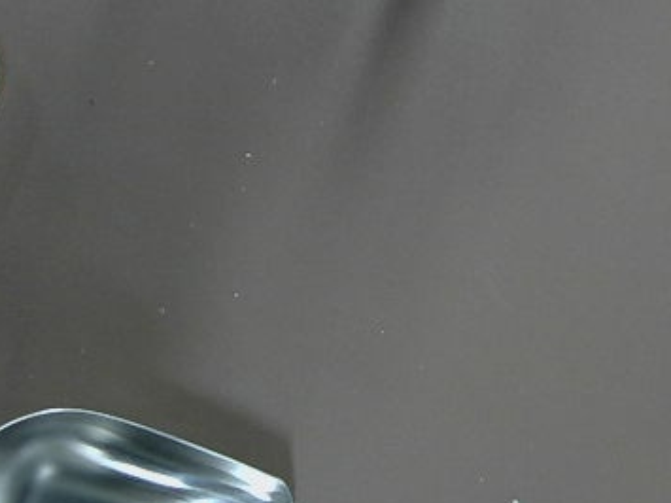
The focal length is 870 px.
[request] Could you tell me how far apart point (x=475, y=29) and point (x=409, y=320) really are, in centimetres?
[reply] ~14.1 cm
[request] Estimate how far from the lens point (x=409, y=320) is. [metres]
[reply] ~0.407 m
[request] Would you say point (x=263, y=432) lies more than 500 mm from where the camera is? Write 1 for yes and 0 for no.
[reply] 0
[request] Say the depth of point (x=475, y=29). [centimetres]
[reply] ~41.3 cm
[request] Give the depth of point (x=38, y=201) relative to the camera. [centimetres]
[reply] ~39.1 cm
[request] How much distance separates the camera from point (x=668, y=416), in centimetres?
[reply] ~41.9 cm
